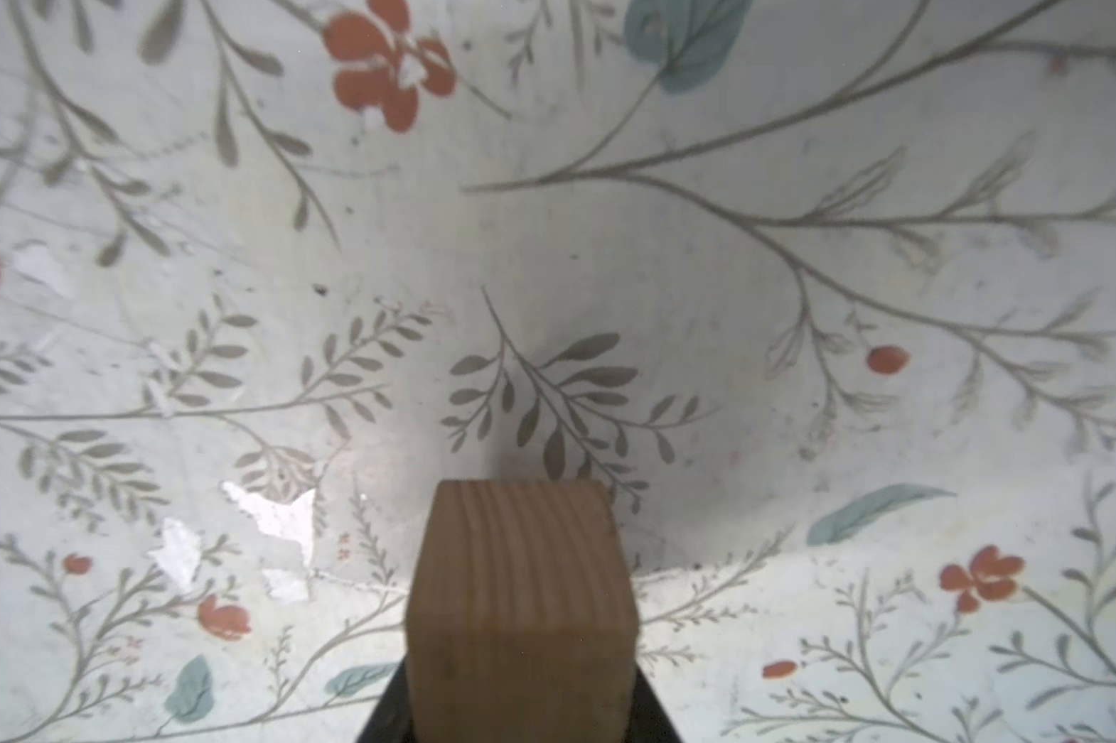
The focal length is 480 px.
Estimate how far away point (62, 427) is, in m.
0.095
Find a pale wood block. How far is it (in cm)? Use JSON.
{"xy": [487, 577], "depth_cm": 6.7}
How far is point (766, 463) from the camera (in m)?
0.102
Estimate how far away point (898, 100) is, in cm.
7.8
